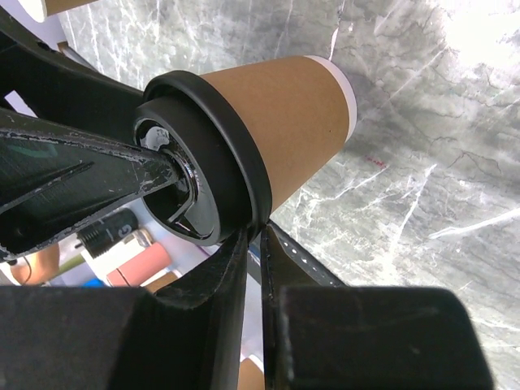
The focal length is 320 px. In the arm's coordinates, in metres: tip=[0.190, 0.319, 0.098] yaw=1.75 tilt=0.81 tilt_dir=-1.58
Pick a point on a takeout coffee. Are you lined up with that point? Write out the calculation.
Takeout coffee: pixel (292, 114)
Where the gripper would land, going straight down: (364, 154)
Error right in the image ~ -0.010 m
Error up in the image ~ 0.045 m
Image right, in the arm's axes = (cos(yaw), sin(yaw)) = (cos(1.75), sin(1.75)) = (-0.178, 0.984)
Image up, in the arm's axes = (-sin(yaw), cos(yaw)) = (-0.984, -0.178)
Move = error right * image right + error up * image up = -0.010 * (-0.178, 0.984) + 0.045 * (-0.984, -0.178) = (-0.043, -0.018) m
New position = tip + move = (0.190, 0.319) + (-0.043, -0.018) = (0.147, 0.301) m
Length of the move = sqrt((-0.043)**2 + (-0.018)**2) = 0.047 m
Lined up (within 0.02 m)? 0.047 >= 0.02, so no
